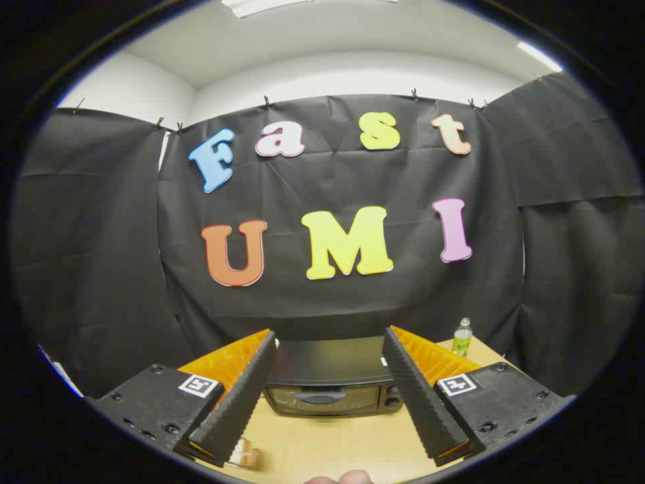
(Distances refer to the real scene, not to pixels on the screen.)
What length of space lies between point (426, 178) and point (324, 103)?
721mm

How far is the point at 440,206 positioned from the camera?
861 mm

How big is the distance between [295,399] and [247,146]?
3.794ft

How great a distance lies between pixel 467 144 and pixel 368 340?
1.235 meters

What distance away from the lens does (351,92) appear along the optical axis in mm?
989

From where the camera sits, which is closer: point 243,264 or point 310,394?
point 310,394

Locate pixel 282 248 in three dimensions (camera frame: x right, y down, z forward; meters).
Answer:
(-0.163, 0.029, 0.870)

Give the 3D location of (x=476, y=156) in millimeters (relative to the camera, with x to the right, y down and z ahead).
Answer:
(839, -544, 868)

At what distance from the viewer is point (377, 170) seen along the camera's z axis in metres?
0.900

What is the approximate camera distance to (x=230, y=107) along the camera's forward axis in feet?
3.283

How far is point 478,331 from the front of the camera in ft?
2.608

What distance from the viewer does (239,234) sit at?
88.1cm

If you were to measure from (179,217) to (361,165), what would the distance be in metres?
0.904

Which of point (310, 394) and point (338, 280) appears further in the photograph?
point (338, 280)

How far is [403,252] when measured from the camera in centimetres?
85.8

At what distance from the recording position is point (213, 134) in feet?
3.081

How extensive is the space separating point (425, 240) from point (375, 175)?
0.395m

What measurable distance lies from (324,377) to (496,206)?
1163 mm

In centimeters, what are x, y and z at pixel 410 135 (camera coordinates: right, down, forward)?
(45.0, -63.8, 92.2)

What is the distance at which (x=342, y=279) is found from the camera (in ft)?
2.800
